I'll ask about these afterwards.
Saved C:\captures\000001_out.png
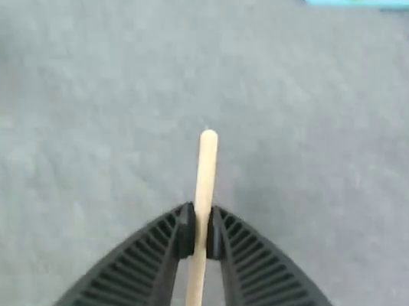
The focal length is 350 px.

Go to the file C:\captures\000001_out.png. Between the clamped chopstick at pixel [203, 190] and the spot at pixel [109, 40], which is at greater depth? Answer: the spot at pixel [109, 40]
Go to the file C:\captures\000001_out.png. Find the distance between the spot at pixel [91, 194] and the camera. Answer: 0.31 meters
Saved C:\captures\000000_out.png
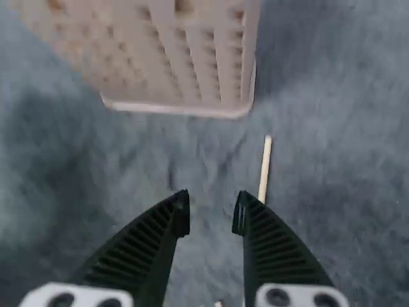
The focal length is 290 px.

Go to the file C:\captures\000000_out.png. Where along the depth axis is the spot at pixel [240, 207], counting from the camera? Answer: 0.12 meters
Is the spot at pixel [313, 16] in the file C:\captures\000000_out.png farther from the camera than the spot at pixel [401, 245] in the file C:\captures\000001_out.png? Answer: no
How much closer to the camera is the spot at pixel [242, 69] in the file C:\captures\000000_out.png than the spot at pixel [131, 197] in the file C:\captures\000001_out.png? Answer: 0.11 meters
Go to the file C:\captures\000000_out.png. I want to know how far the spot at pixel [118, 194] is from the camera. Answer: 0.27 meters
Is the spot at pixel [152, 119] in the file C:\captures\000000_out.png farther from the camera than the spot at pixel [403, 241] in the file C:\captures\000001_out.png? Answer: no
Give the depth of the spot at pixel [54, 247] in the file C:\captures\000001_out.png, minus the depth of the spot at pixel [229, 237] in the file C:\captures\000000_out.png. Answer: 0.05 meters
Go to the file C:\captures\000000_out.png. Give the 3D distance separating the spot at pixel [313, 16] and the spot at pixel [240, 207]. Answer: 0.25 meters
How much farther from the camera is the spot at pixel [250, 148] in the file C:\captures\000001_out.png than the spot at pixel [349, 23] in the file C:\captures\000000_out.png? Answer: 0.07 meters
